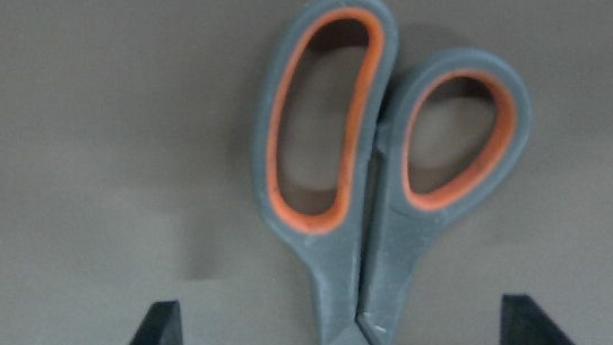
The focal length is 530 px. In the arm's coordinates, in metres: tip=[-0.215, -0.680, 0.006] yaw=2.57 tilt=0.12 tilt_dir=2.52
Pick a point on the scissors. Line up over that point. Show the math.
Scissors: at (364, 276)
Going straight down, the gripper lands at: (337, 308)
Gap right in the picture ≈ 0.008 m
Gap up in the picture ≈ 0.010 m
Picture right, in the arm's axes = (cos(yaw), sin(yaw)) = (cos(2.57), sin(2.57)) = (-0.841, 0.541)
Picture up, in the arm's axes = (-sin(yaw), cos(yaw)) = (-0.541, -0.841)
Move = gap right · picture right + gap up · picture up = 0.008 · (-0.841, 0.541) + 0.010 · (-0.541, -0.841) = (-0.012, -0.004) m
Goal = tip + move = (-0.215, -0.680) + (-0.012, -0.004) = (-0.227, -0.684) m
Distance to move = √((-0.012)² + (-0.004)²) = 0.013 m
Lined up to begin with (within 0.02 m)? 0.013 < 0.02, so yes
